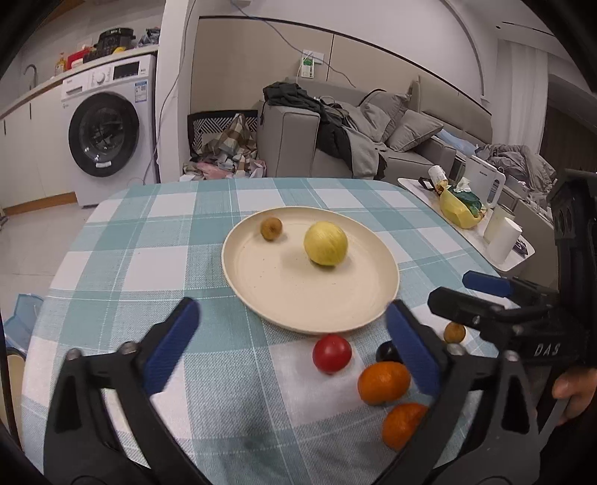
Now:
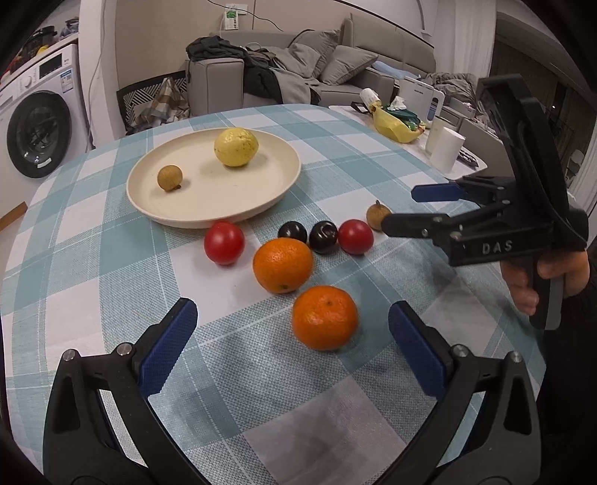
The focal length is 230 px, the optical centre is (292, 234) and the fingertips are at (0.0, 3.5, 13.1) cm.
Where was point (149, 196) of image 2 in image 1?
[243, 278]
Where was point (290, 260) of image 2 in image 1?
[396, 384]
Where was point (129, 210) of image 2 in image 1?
[218, 284]
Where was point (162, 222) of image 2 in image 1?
[260, 315]
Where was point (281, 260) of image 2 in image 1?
[389, 384]
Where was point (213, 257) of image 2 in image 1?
[321, 369]
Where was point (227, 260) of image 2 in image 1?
[333, 372]
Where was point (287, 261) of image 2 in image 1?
[394, 385]
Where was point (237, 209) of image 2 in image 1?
[340, 323]
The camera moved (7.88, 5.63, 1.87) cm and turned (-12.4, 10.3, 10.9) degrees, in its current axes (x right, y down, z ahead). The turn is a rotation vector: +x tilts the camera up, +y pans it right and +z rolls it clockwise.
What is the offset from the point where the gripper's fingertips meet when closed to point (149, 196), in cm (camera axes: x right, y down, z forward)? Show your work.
Same point in image 1: (243, 278)
Lens distortion: too large to triangulate
Depth ≈ 25.5 cm
Right of the camera ≈ -18.7 cm
Down from the camera ≈ -5.0 cm
Offset = (right, down, depth) - fingertips = (-18.7, -5.0, 25.5) - (0.0, 3.5, 13.1) = (-18.7, -8.5, 12.4) cm
Would the fingertips close on that exact spot? no
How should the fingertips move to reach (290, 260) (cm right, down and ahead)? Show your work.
Same point in image 1: (396, 384)
Lens distortion: too large to triangulate
Depth ≈ 17.0 cm
Right of the camera = (x - centre x) * depth / focal length = (290 - 292) * 17.0 / 230 = -0.1 cm
Down from the camera = (y - centre y) * depth / focal length = (260 - 234) * 17.0 / 230 = 1.9 cm
Offset = (right, down, depth) - fingertips = (-0.1, 1.9, 17.0) - (0.0, 3.5, 13.1) = (-0.1, -1.6, 3.9) cm
Would the fingertips close on that exact spot? no
